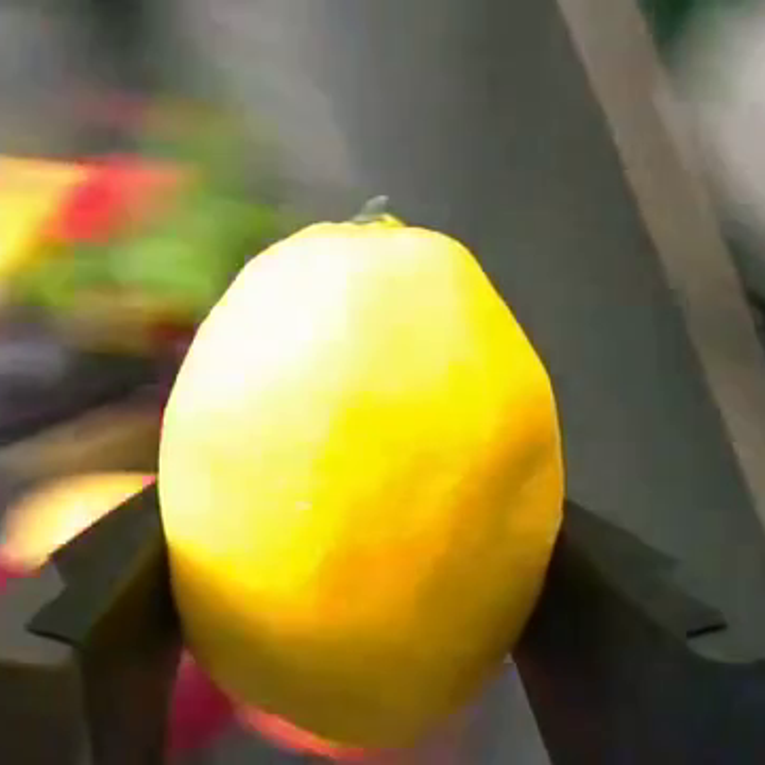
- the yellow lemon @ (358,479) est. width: 5 centimetres
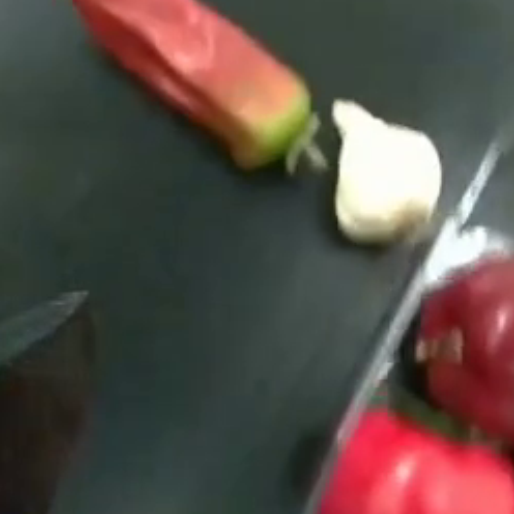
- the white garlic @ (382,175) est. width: 4 centimetres
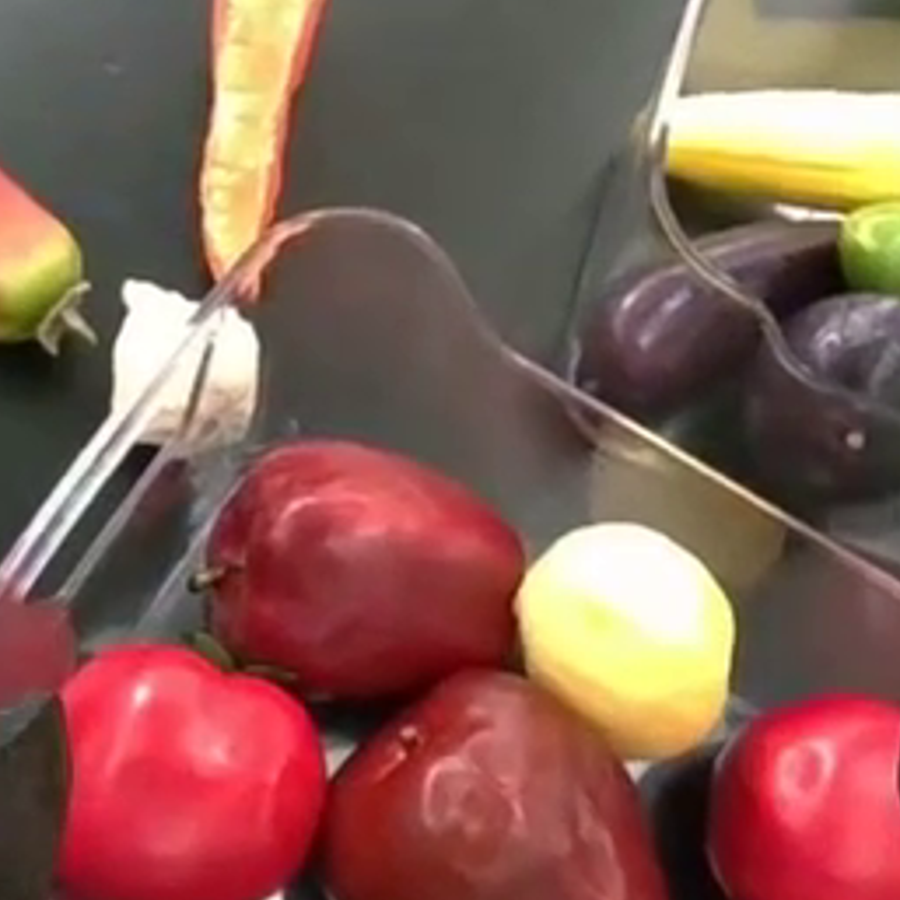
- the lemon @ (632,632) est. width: 6 centimetres
